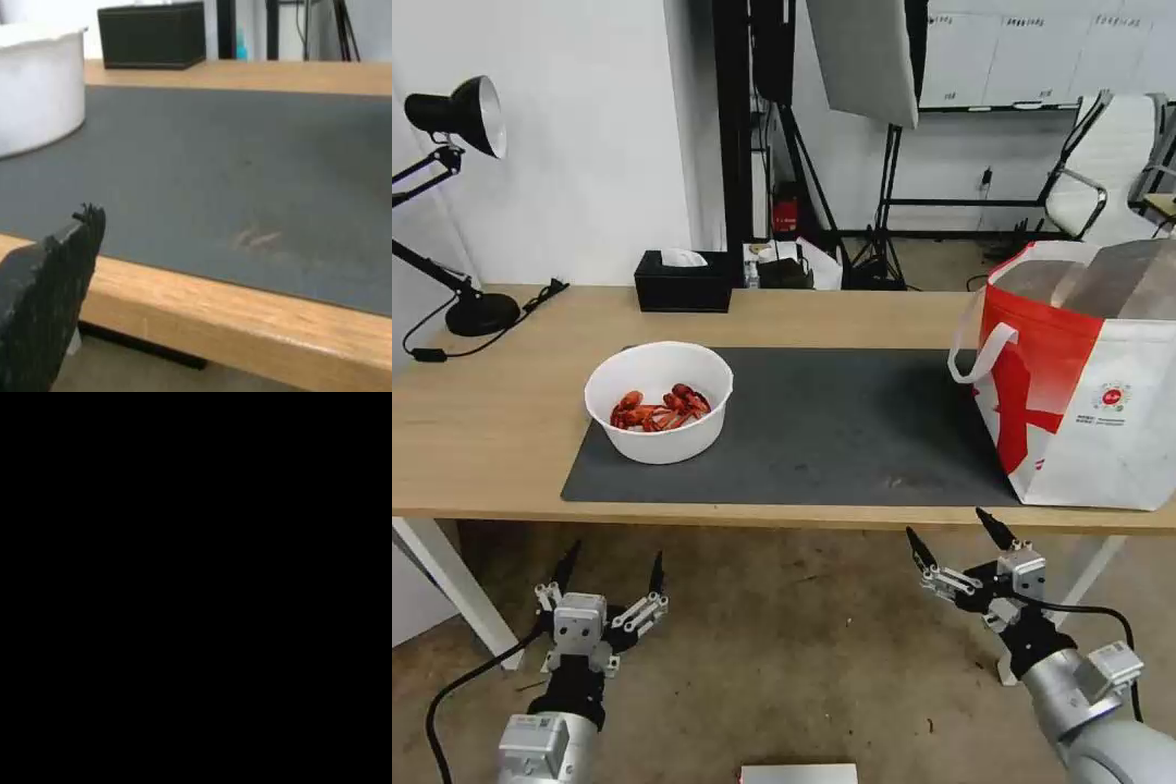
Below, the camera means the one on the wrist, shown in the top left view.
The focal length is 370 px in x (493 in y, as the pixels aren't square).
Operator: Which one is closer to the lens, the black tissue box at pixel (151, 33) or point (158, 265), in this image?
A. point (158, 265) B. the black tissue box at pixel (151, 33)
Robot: A. point (158, 265)
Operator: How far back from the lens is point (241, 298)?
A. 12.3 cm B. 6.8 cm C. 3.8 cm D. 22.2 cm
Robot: D. 22.2 cm
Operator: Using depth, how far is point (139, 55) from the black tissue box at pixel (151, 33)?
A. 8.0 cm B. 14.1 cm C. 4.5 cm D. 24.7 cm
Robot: C. 4.5 cm
